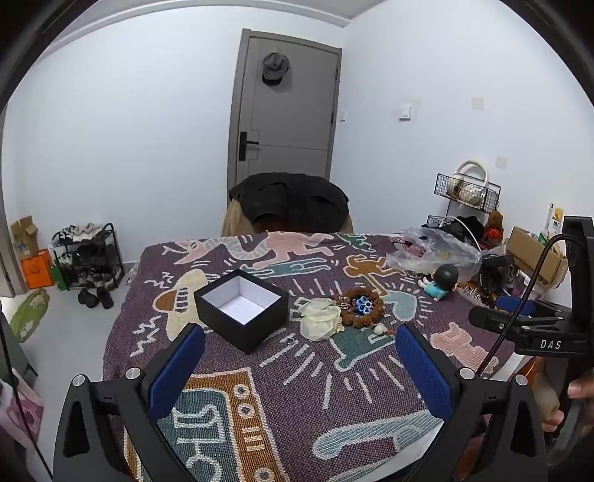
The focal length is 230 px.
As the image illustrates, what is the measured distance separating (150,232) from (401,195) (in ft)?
6.23

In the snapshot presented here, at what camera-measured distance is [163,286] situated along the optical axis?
427mm

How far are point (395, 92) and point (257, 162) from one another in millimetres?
1174

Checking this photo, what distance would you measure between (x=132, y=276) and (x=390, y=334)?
2.070ft

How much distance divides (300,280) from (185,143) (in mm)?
1562

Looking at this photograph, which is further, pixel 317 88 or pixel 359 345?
pixel 317 88

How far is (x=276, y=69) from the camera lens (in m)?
1.27

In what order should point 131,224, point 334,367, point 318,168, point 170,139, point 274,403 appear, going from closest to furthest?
1. point 274,403
2. point 334,367
3. point 170,139
4. point 131,224
5. point 318,168

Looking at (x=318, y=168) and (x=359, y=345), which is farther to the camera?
(x=318, y=168)

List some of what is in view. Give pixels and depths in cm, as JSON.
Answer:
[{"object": "open black box", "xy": [241, 309], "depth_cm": 40.0}]

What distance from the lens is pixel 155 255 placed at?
0.52 m

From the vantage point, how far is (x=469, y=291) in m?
0.49

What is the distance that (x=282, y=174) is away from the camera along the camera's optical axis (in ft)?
3.07

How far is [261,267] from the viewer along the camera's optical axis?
0.55m

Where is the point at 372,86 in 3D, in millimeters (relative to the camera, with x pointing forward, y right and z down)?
(1226, 521, -1223)

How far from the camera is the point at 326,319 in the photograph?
0.36 metres

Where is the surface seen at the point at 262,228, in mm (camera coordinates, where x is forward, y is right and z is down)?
(848, -138, -110)

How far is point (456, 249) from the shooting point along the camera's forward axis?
52.4 cm
